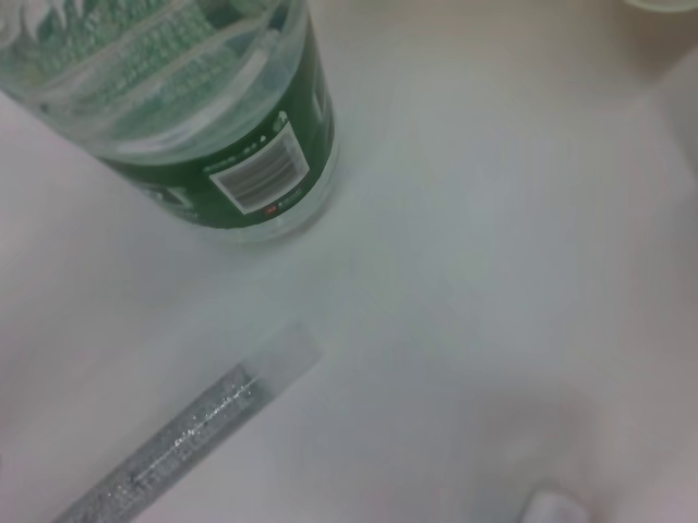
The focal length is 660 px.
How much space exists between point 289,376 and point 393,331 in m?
0.034

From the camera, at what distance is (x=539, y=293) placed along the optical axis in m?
0.202

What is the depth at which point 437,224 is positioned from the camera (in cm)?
20.8

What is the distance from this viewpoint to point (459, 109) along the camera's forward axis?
0.707 ft

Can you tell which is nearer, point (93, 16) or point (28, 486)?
point (93, 16)

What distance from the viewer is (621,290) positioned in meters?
0.200

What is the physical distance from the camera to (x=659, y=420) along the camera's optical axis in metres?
0.192

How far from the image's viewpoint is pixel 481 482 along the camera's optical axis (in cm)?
19.2

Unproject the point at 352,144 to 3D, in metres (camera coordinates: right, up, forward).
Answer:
(-0.001, 0.039, 0.216)

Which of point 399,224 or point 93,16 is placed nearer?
point 93,16

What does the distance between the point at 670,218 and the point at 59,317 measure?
7.57 inches

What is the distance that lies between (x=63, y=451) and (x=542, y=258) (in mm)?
157

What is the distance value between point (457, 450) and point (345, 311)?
0.053 m

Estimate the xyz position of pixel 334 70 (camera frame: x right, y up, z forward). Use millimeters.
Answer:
(-7, 65, 222)

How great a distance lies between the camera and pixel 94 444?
0.661 ft

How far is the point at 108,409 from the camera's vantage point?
20.3 centimetres

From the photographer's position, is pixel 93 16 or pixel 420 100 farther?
pixel 420 100

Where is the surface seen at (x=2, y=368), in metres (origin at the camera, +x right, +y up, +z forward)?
(-0.111, -0.033, 0.208)

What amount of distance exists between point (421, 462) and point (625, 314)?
75 millimetres

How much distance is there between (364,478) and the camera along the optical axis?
0.637 feet

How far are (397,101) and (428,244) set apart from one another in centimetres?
4.9
